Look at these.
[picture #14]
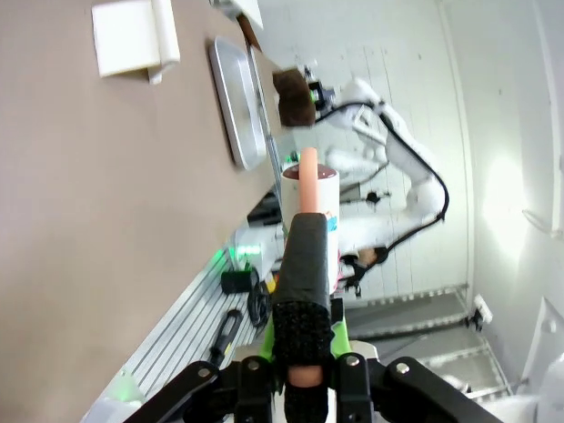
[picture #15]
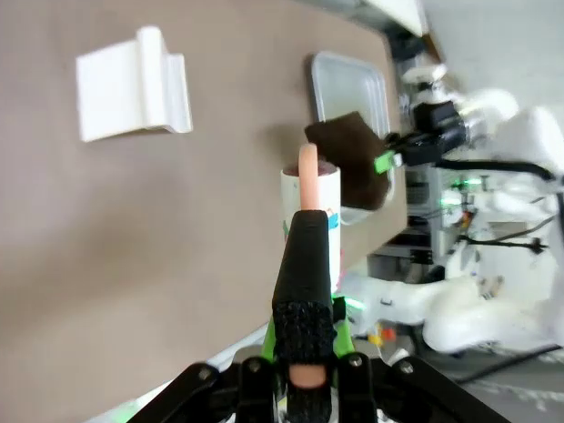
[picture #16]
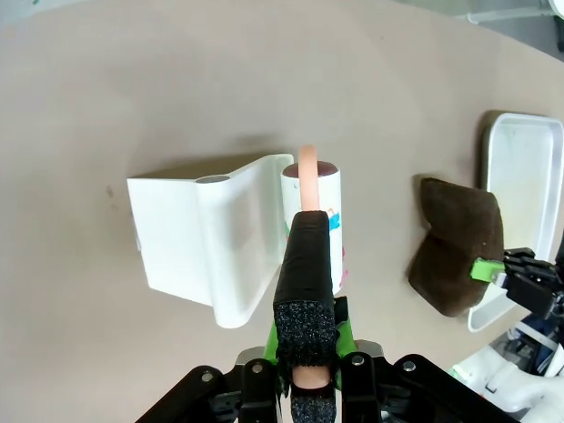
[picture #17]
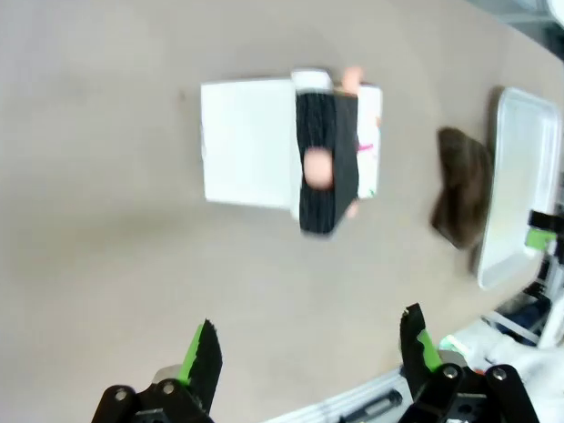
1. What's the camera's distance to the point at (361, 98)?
0.27 metres
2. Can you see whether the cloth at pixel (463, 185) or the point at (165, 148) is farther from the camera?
the cloth at pixel (463, 185)
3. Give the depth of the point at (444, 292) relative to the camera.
0.51 metres
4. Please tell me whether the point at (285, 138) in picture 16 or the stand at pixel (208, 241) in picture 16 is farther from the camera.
the point at (285, 138) in picture 16
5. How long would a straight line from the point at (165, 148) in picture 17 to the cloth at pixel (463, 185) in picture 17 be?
0.39 metres
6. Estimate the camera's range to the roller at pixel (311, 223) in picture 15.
0.16 metres
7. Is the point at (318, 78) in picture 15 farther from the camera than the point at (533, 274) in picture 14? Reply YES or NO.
NO
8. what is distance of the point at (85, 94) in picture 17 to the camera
0.23 metres
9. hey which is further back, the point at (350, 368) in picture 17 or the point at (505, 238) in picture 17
the point at (505, 238) in picture 17
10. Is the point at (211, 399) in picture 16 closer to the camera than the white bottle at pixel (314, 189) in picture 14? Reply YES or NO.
YES
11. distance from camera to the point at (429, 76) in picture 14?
3.40 metres
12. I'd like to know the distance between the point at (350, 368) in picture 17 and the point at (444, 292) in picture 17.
0.21 metres
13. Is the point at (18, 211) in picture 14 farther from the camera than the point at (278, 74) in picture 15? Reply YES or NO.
NO
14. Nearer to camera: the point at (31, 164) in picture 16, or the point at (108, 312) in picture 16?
the point at (31, 164) in picture 16
